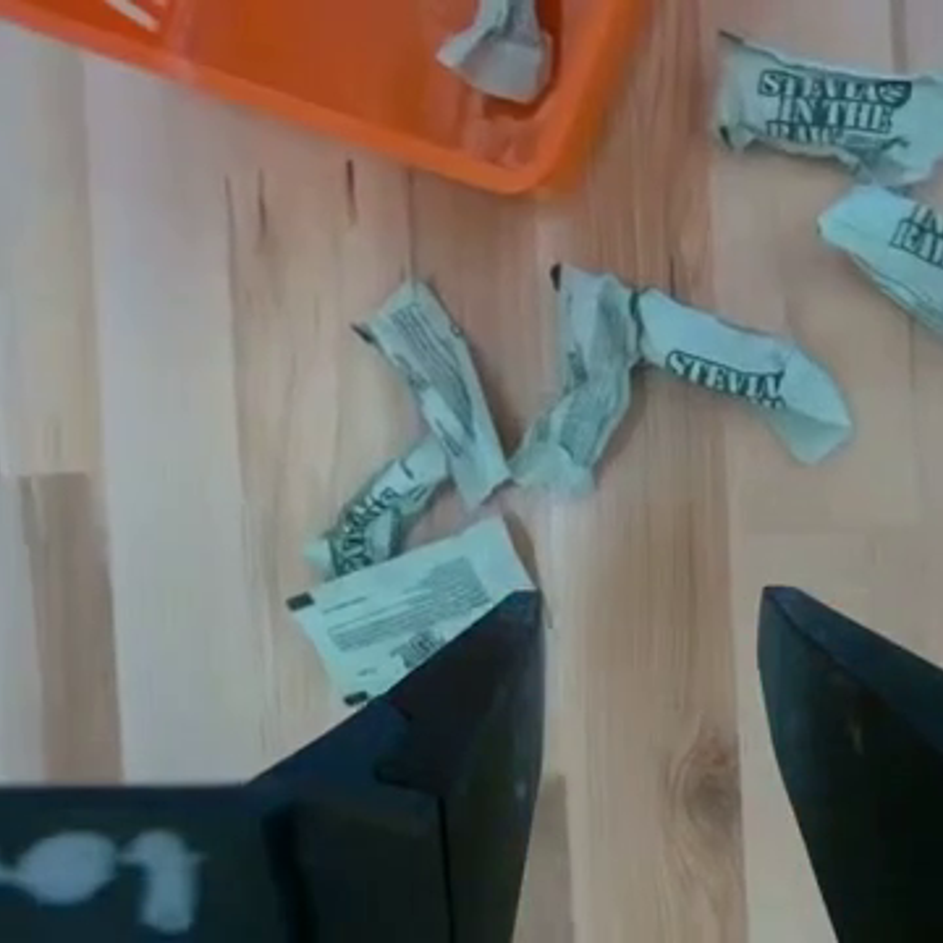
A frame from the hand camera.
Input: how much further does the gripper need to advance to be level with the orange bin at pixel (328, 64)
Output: 6.0 in.
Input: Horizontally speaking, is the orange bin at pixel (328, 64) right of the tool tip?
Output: No.
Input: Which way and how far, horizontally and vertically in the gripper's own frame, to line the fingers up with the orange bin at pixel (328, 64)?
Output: Left: 3.1 in; up: 3.3 in.
